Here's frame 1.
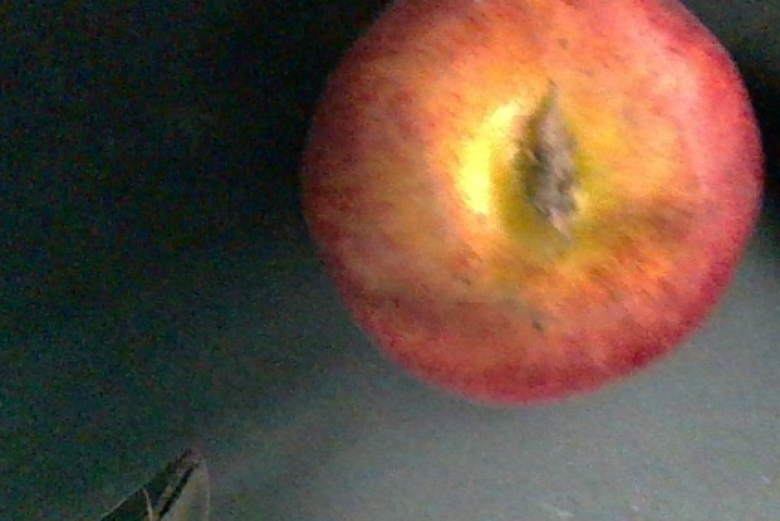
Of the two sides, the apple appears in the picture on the right.
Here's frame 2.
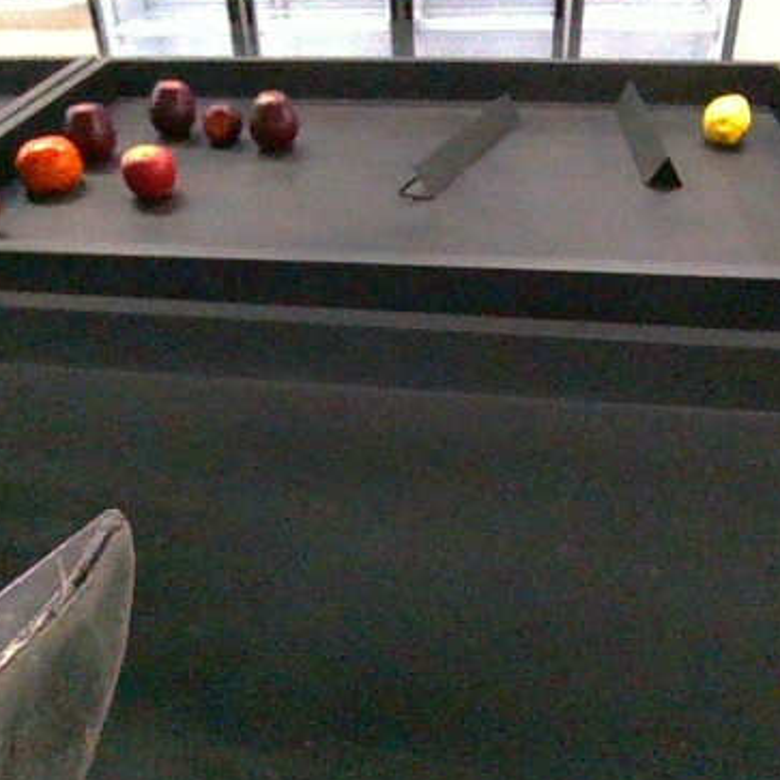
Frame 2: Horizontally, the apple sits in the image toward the left.
